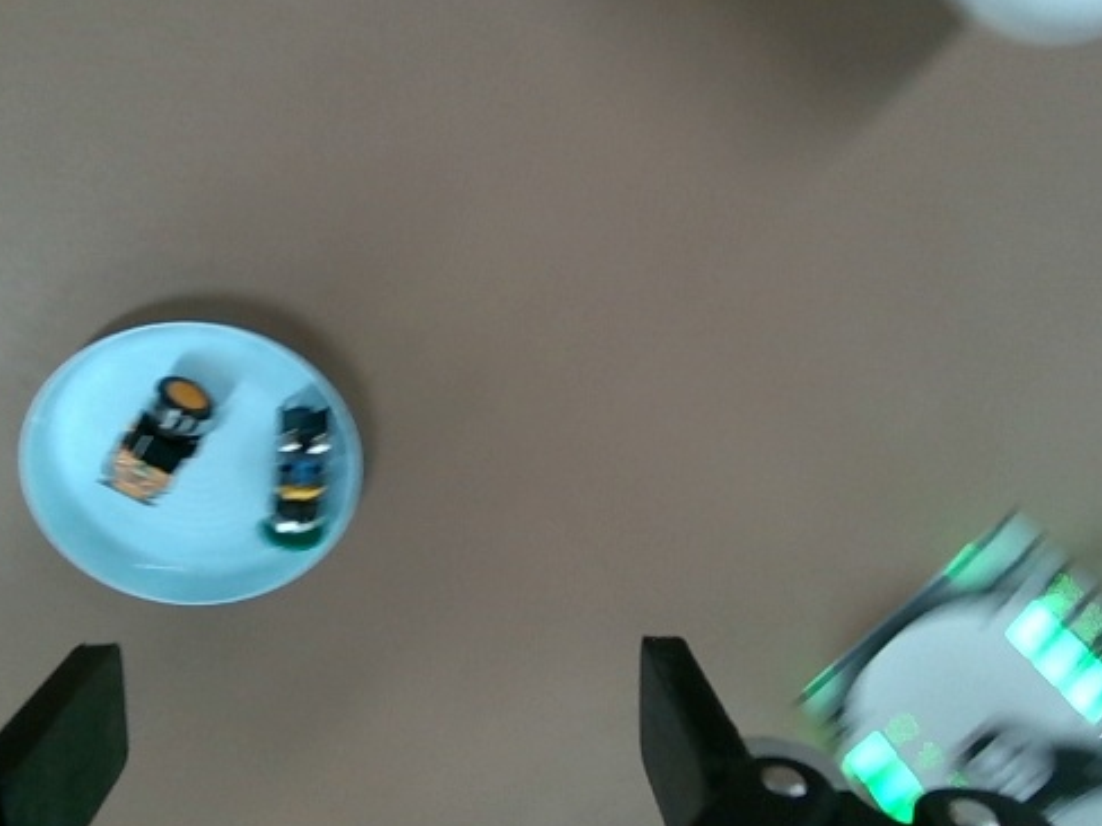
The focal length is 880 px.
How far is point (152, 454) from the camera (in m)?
0.474
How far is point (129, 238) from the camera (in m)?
0.461
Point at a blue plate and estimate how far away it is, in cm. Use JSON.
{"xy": [193, 547], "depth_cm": 53.7}
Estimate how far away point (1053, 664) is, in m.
0.643
